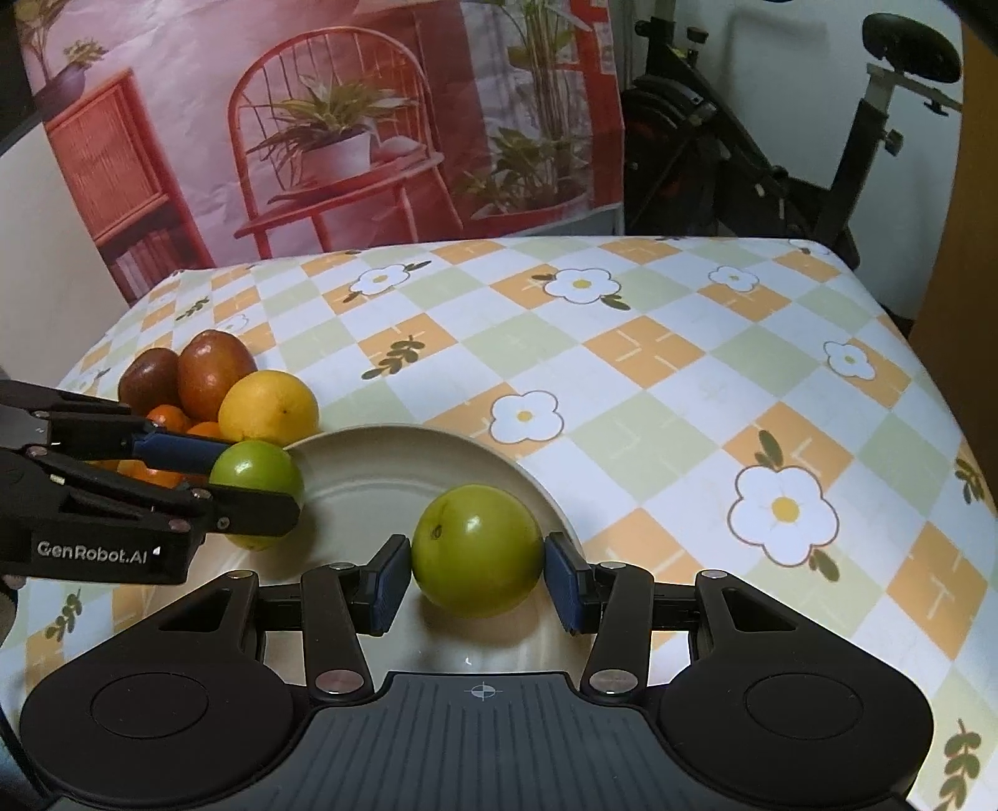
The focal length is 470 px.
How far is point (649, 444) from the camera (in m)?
0.219
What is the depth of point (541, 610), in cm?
16.4
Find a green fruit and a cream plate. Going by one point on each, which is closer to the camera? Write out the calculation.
Green fruit: pixel (476, 541), depth ≈ 12.9 cm
Cream plate: pixel (372, 480), depth ≈ 22.3 cm
Comparison: 12.9 < 22.3
Closer to the camera: green fruit
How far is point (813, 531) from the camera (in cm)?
16.6
